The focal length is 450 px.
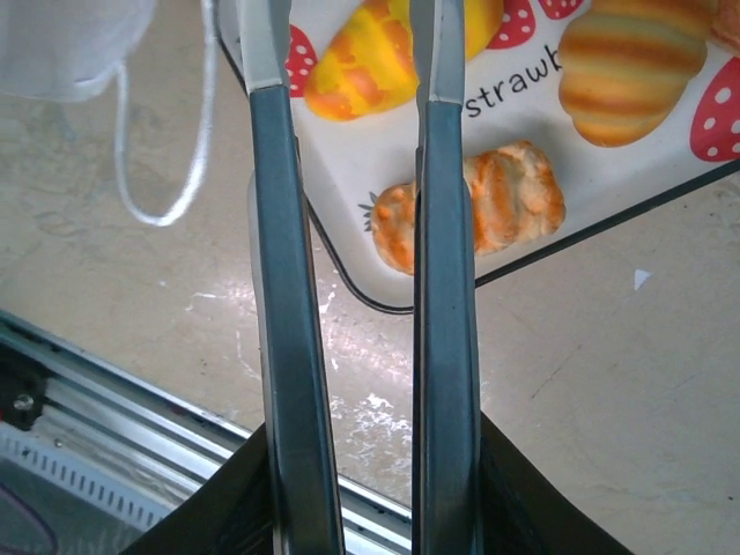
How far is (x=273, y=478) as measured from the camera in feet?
0.239

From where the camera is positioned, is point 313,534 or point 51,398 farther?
point 51,398

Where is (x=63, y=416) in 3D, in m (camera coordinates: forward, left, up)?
(0.423, 0.290, -0.134)

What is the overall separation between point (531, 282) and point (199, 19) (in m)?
0.295

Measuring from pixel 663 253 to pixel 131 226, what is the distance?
38.7 centimetres

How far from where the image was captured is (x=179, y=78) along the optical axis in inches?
12.93

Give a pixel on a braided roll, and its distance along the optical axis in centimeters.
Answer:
(486, 208), 25.5 centimeters

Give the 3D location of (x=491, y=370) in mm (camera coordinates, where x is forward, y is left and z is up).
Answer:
(323, -87, -68)

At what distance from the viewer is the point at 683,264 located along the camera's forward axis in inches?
11.12

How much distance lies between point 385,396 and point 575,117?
228 mm

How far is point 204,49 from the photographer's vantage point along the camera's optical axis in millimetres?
320

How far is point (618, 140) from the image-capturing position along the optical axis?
10.03 inches

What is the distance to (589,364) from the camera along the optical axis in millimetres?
308

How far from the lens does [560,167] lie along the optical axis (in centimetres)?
28.4

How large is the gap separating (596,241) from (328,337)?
198 mm

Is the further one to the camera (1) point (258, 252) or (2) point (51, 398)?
(2) point (51, 398)

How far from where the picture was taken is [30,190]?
0.377 m

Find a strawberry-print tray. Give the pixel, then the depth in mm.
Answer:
(624, 179), 277 mm

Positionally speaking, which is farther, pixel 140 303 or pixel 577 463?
pixel 140 303
